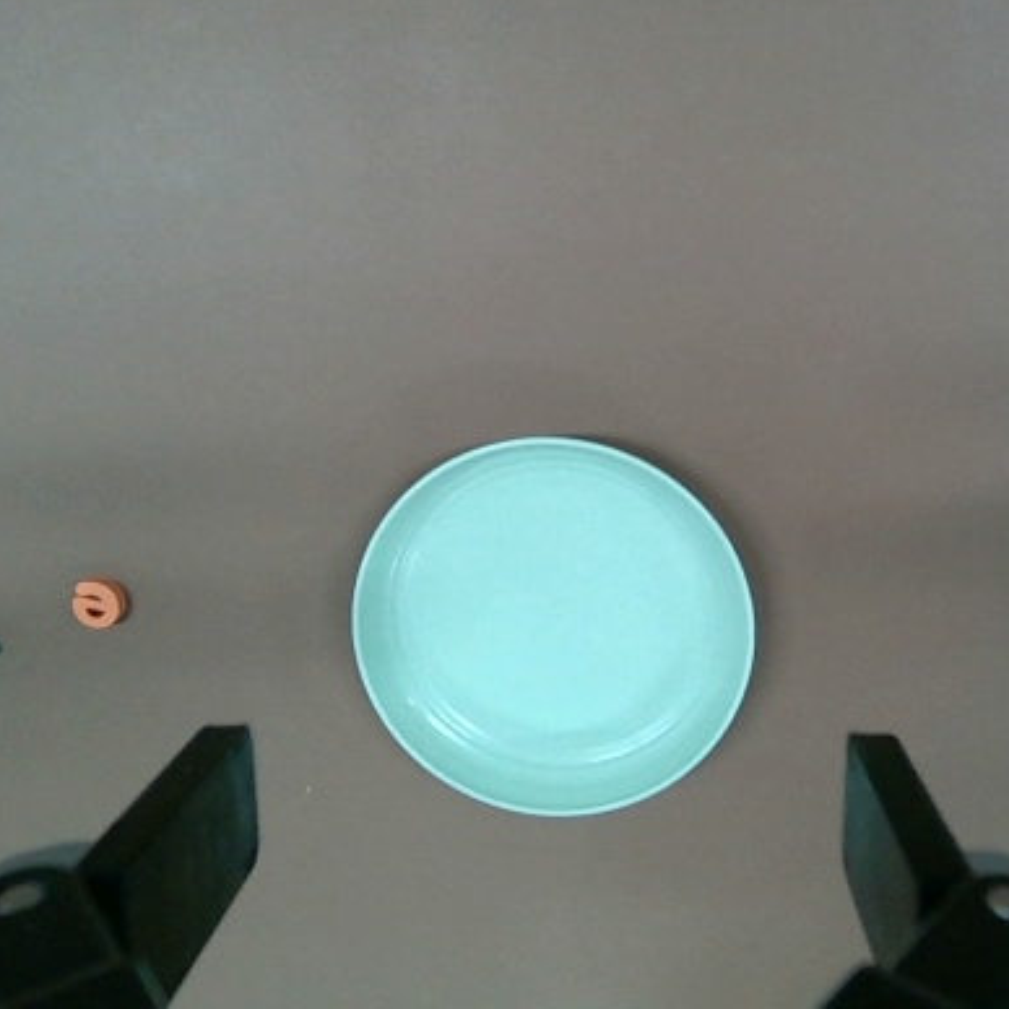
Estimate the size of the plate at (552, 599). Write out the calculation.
True size: about 19.8 cm
Opposite edges: (354, 626), (752, 626)
Size in pixels = 752 - 354 = 398 px
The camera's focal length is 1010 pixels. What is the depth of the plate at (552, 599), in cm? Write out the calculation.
Depth = focal length * true size / size in pixels = 1010 * 19.8 / 398 = 50.2 cm
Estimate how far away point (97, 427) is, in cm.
51.3
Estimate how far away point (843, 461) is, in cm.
49.3
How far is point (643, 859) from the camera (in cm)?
53.9
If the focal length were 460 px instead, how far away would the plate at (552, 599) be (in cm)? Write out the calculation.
Depth = focal length * true size / size in pixels = 460 * 19.8 / 398 = 22.9 cm
